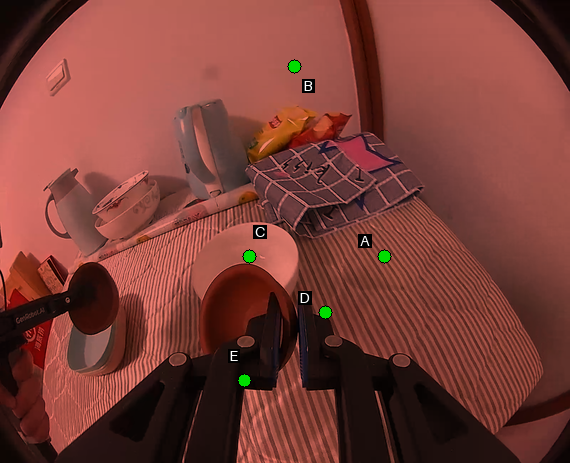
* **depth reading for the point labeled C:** 28 cm.
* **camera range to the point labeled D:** 24 cm.
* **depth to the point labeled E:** 6 cm.
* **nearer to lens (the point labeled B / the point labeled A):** The point labeled A.
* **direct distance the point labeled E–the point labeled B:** 61 cm.
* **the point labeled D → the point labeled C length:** 12 cm.
